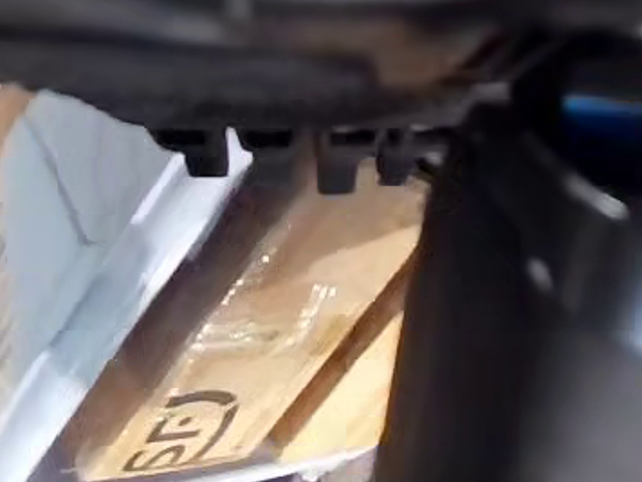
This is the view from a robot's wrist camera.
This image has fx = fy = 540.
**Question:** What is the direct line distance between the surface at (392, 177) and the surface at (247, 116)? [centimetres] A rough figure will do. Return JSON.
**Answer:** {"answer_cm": 6}

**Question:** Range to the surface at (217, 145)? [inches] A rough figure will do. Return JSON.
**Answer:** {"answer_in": 4}

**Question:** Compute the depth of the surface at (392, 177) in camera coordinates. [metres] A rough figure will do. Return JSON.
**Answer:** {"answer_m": 0.13}

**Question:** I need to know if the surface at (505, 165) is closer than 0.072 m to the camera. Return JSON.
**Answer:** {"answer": true}

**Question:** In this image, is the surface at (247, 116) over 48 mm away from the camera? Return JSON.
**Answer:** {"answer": true}

